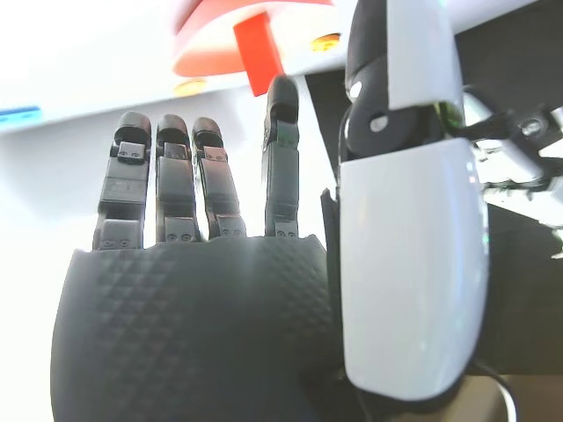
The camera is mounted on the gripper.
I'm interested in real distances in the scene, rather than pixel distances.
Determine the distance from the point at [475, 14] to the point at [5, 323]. roughly 93.3 cm
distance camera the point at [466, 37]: roughly 64.0 cm
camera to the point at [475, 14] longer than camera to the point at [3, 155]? yes
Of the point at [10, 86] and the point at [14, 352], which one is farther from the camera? the point at [14, 352]
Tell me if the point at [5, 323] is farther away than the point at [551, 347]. no
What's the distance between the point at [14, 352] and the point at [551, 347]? roughly 123.2 cm
